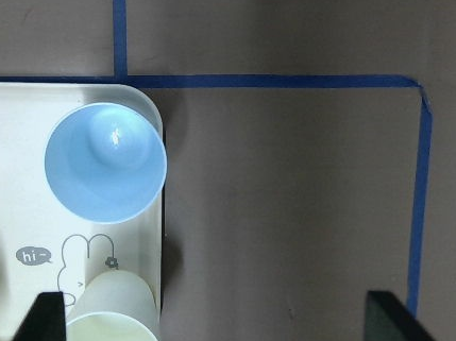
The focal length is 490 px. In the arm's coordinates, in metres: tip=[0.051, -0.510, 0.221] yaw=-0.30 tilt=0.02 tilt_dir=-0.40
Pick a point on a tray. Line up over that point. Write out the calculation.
Tray: at (2, 233)
Where the gripper would land: (193, 162)
Offset right in the picture ≈ -0.155 m
Offset up in the picture ≈ -0.053 m
Picture right, in the arm's axes = (cos(yaw), sin(yaw)) = (cos(-0.30), sin(-0.30)) = (0.955, -0.296)
Picture up, in the arm's axes = (-sin(yaw), cos(yaw)) = (0.296, 0.955)
Move = offset right × picture right + offset up × picture up = -0.155 × (0.955, -0.296) + (-0.053) × (0.296, 0.955) = (-0.164, -0.005) m
Target = tip + move = (0.051, -0.510) + (-0.164, -0.005) = (-0.113, -0.515) m
Distance to move = √((-0.164)² + (-0.005)²) = 0.164 m
Already lined up (within 0.02 m)? 0.164 ≥ 0.02, so no
